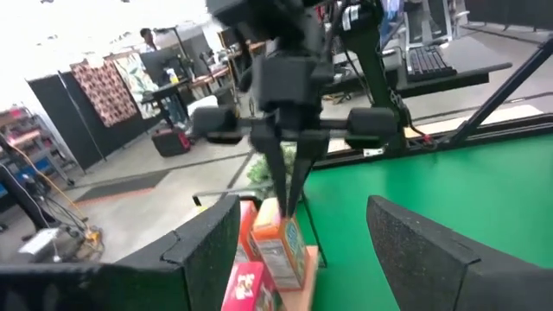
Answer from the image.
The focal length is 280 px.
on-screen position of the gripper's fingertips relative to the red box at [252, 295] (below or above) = above
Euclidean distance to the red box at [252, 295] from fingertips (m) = 0.213
